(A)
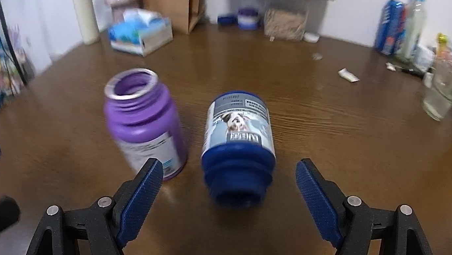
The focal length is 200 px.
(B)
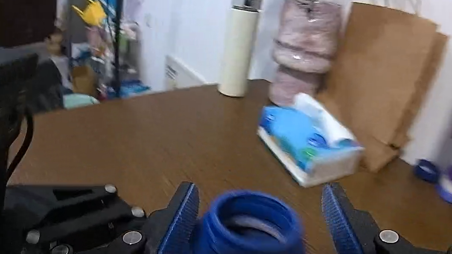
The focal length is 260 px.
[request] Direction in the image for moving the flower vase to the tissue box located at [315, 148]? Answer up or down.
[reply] down
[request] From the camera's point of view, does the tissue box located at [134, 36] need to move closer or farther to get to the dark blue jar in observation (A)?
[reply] closer
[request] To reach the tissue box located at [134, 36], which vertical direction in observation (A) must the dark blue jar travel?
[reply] up
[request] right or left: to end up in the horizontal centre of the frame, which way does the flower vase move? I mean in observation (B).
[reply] left
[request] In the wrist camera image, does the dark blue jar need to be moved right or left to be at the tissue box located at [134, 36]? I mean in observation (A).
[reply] left
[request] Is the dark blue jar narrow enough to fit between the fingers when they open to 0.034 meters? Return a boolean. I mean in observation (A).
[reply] False
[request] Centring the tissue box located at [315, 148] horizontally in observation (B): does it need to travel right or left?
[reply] left
